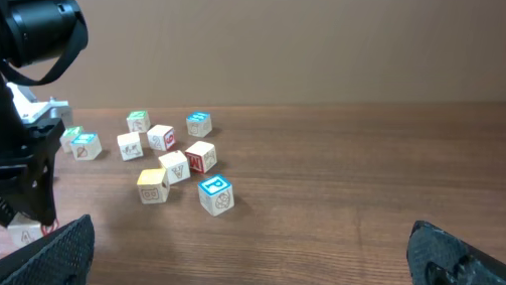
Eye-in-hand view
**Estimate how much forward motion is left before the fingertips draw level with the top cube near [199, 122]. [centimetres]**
40.5 centimetres

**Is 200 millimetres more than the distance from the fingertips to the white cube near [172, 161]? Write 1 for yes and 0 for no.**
0

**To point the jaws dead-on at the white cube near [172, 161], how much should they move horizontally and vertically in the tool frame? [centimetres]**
10.4 centimetres left, then 15.7 centimetres down

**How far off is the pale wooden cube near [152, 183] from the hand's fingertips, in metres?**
0.315 metres

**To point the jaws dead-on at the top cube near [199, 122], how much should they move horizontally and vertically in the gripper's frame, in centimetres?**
8.6 centimetres left, then 15.6 centimetres down

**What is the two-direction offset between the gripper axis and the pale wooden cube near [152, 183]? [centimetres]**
11.8 centimetres left, then 16.0 centimetres down

